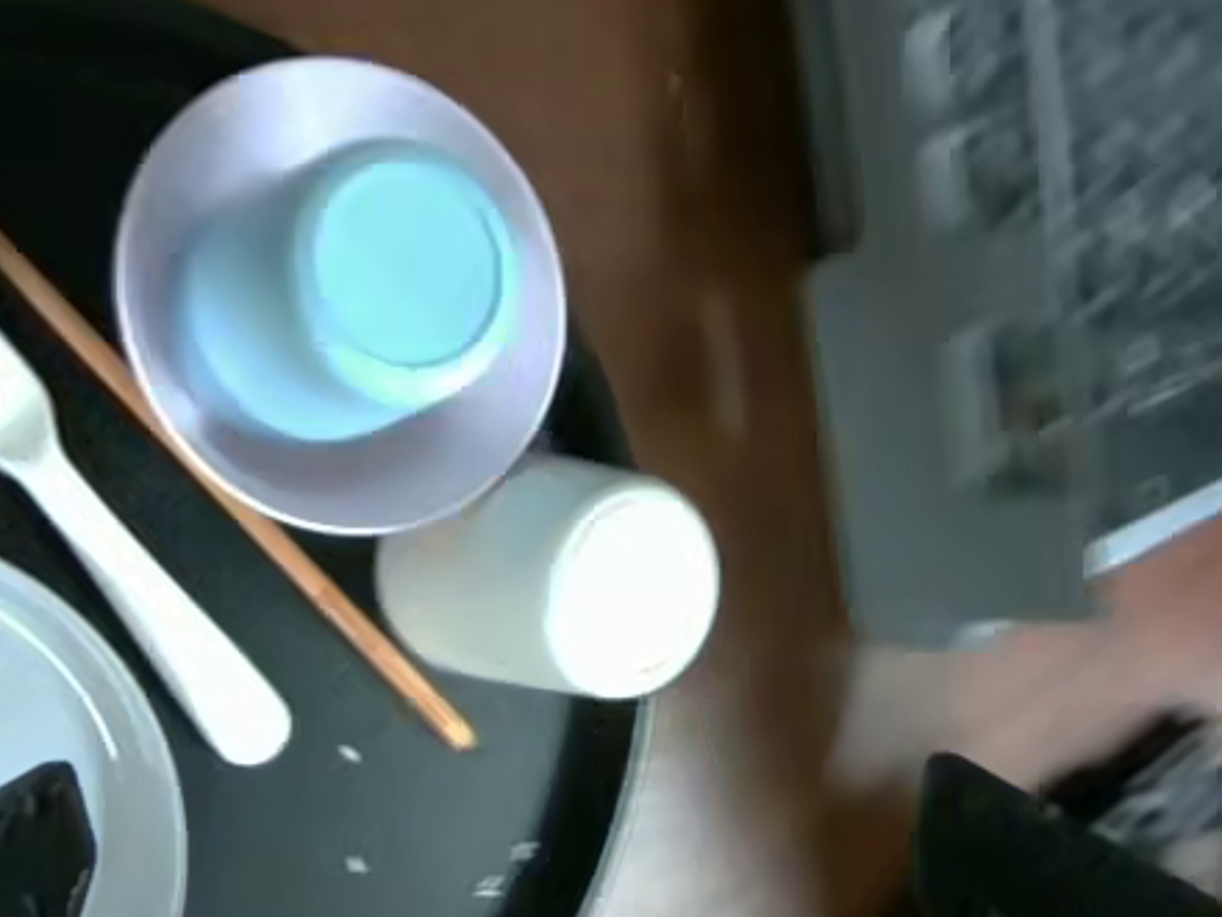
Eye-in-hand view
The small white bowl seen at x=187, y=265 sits 21.6 cm from the camera.
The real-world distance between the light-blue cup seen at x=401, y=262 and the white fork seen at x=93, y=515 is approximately 11.4 cm.
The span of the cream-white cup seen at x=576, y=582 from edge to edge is 6.3 cm.
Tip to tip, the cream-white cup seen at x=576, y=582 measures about 10.3 cm.
